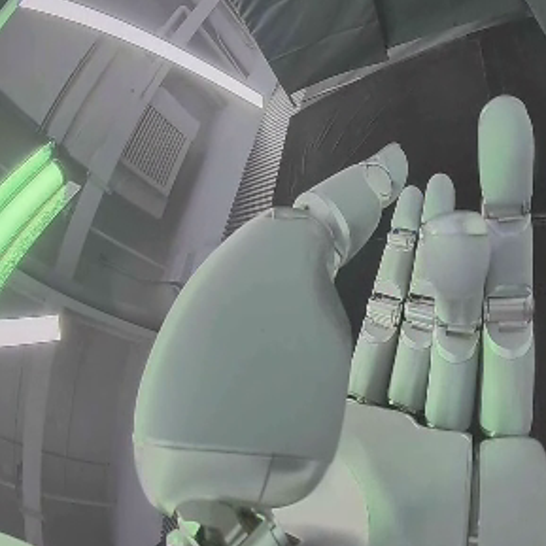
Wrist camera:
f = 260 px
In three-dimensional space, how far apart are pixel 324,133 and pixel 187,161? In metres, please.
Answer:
1.21 m
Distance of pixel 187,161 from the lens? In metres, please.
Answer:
1.89 m
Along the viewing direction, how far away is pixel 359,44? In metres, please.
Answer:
0.92 m
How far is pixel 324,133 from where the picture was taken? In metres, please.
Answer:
1.09 m
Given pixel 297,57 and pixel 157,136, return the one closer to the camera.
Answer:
Pixel 297,57
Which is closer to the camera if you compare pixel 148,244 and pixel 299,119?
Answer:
Pixel 299,119
